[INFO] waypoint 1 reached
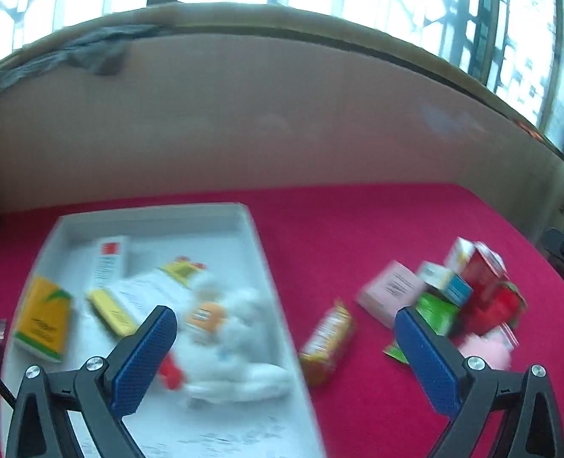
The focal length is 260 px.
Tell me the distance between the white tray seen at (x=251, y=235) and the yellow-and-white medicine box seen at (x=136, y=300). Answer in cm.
14.1cm

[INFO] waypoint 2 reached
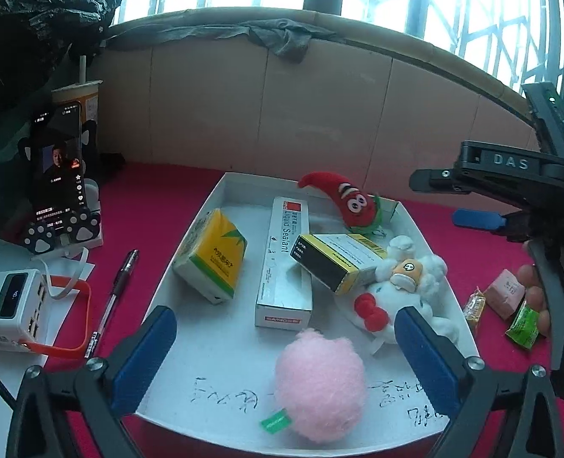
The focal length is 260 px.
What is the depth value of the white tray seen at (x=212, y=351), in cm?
17.9cm

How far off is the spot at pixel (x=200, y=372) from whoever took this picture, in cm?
16.2cm

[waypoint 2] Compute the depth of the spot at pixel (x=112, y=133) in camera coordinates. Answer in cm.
39.6cm

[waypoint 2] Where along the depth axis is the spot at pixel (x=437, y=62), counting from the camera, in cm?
34.2cm

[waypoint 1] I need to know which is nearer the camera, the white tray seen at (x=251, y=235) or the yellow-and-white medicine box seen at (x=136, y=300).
the yellow-and-white medicine box

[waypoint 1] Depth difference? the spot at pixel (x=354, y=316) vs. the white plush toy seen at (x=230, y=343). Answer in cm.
8.9cm

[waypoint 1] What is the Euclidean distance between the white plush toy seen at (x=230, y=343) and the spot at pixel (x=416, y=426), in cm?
17.8cm

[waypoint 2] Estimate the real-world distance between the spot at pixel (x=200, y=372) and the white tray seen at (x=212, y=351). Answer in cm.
2.0cm

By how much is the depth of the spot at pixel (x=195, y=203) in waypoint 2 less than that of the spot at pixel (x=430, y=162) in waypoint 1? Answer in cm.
17.7cm

